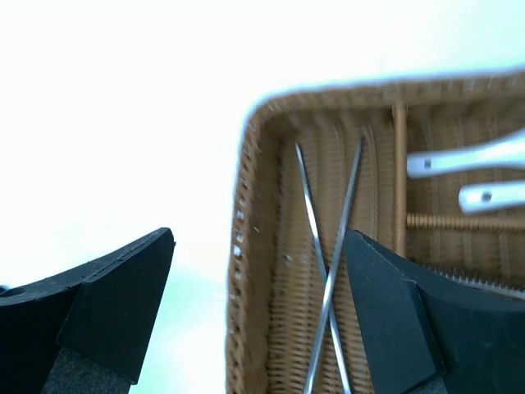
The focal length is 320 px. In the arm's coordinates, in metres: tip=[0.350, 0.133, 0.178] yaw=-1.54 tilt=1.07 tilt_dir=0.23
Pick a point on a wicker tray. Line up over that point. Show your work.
Wicker tray: pixel (272, 291)
Where the gripper would land: (322, 243)
Offset right in the image ≈ -0.047 m
Offset up in the image ≈ -0.046 m
Image right, in the arm's axes = (cos(yaw), sin(yaw)) = (cos(-1.54), sin(-1.54)) = (0.031, -1.000)
Image up, in the arm's axes = (-sin(yaw), cos(yaw)) = (1.000, 0.031)
Move = offset right · image right + offset up · image up = -0.047 · (0.031, -1.000) + (-0.046) · (1.000, 0.031) = (-0.047, 0.046) m
Target = tip + move = (0.350, 0.133) + (-0.047, 0.046) = (0.303, 0.179) m
Distance to move = √((-0.047)² + 0.046²) = 0.066 m
Lined up before moving (within 0.02 m)? 0.066 ≥ 0.02, so no
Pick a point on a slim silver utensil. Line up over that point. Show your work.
Slim silver utensil: pixel (308, 200)
Where the gripper would land: (322, 243)
Offset right in the image ≈ -0.012 m
Offset up in the image ≈ 0.038 m
Image right, in the arm's axes = (cos(yaw), sin(yaw)) = (cos(-1.54), sin(-1.54)) = (0.031, -1.000)
Image up, in the arm's axes = (-sin(yaw), cos(yaw)) = (1.000, 0.031)
Move = offset right · image right + offset up · image up = -0.012 · (0.031, -1.000) + 0.038 · (1.000, 0.031) = (0.038, 0.013) m
Target = tip + move = (0.350, 0.133) + (0.038, 0.013) = (0.388, 0.146) m
Distance to move = √(0.038² + 0.013²) = 0.040 m
Lined up before moving (within 0.02 m)? 0.040 ≥ 0.02, so no
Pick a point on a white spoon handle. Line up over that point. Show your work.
White spoon handle: pixel (481, 197)
Where the gripper would land: (322, 243)
Offset right in the image ≈ 0.127 m
Offset up in the image ≈ 0.034 m
Image right, in the arm's axes = (cos(yaw), sin(yaw)) = (cos(-1.54), sin(-1.54)) = (0.031, -1.000)
Image up, in the arm's axes = (-sin(yaw), cos(yaw)) = (1.000, 0.031)
Move = offset right · image right + offset up · image up = 0.127 · (0.031, -1.000) + 0.034 · (1.000, 0.031) = (0.038, -0.126) m
Target = tip + move = (0.350, 0.133) + (0.038, -0.126) = (0.388, 0.007) m
Distance to move = √(0.038² + (-0.126)²) = 0.132 m
Lined up before moving (within 0.02 m)? 0.132 ≥ 0.02, so no
